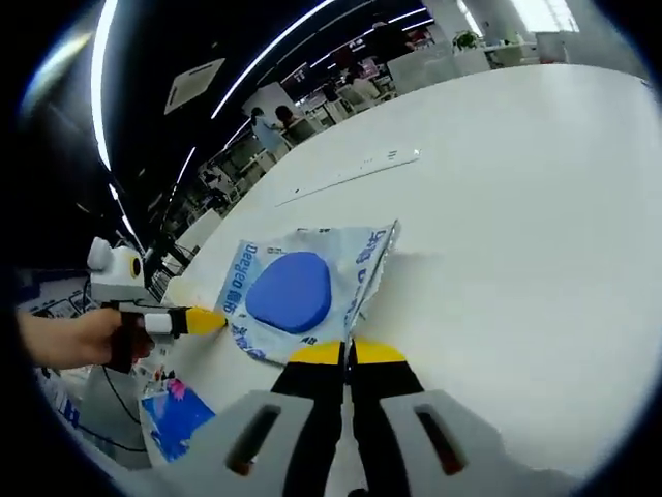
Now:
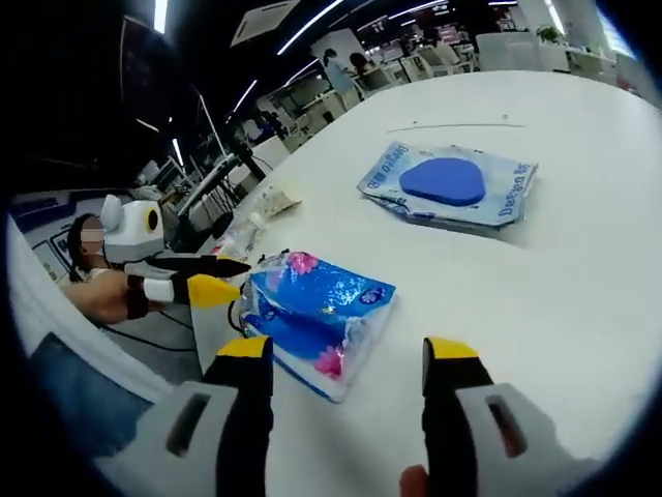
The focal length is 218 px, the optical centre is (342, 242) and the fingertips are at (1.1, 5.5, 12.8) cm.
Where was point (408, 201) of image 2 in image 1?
[248, 331]
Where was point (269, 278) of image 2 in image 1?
[155, 403]
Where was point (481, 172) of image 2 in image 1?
[327, 265]
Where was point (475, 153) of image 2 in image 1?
[321, 234]
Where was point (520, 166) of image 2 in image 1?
[372, 239]
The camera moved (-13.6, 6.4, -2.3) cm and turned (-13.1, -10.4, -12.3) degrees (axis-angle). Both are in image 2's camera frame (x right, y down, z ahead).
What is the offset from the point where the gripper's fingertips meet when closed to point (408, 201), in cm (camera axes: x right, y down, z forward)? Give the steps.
Match in image 1: (248, 331)
Lens distortion: too large to triangulate
Depth by eye ≈ 22.6 cm
Right of the camera ≈ 7.1 cm
Down from the camera ≈ -4.4 cm
From the fingertips = (right, down, depth) - fingertips = (7.1, -4.4, 22.6) - (1.1, 5.5, 12.8) = (6.0, -9.9, 9.8) cm
If I closed now, would that point be between the fingertips? no
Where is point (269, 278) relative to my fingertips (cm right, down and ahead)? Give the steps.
Match in image 1: (155, 403)
Lens distortion: too large to triangulate
Depth by eye ≈ 21.3 cm
Right of the camera ≈ -7.5 cm
Down from the camera ≈ 3.7 cm
From the fingertips = (right, down, depth) - fingertips = (-7.5, 3.7, 21.3) - (1.1, 5.5, 12.8) = (-8.6, -1.8, 8.5) cm
If I closed now, would that point be between the fingertips? no
